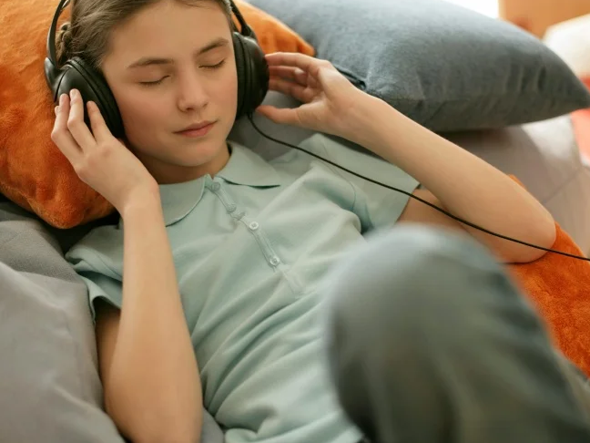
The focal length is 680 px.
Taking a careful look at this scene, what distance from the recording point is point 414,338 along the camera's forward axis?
0.40m

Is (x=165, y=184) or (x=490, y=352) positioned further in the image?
(x=165, y=184)

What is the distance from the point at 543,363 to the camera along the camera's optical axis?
1.38 feet

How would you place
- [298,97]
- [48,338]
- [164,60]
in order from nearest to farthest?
1. [48,338]
2. [164,60]
3. [298,97]

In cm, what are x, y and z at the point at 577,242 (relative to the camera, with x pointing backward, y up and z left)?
(-144, -5, -61)

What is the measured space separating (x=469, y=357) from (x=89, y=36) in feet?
2.54

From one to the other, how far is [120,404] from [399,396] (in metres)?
0.48

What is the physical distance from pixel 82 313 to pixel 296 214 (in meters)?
0.33

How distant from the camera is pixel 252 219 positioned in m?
0.99

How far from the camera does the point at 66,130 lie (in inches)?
37.3

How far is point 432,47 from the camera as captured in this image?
119 centimetres

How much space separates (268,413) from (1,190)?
543 mm

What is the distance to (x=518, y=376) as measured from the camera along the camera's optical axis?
0.40 m

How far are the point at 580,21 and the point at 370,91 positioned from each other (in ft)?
6.32

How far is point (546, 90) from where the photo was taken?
1.27 metres

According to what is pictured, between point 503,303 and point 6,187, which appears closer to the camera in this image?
point 503,303

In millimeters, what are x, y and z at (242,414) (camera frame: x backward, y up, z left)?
(-839, -238, 65)

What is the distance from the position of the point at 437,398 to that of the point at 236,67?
74cm

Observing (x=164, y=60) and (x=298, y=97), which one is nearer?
(x=164, y=60)

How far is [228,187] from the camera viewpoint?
3.44 ft

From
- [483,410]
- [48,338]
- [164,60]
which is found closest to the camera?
[483,410]

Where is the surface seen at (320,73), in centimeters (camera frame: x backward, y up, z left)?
(-111, 24, -4)

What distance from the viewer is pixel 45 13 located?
1.06 m
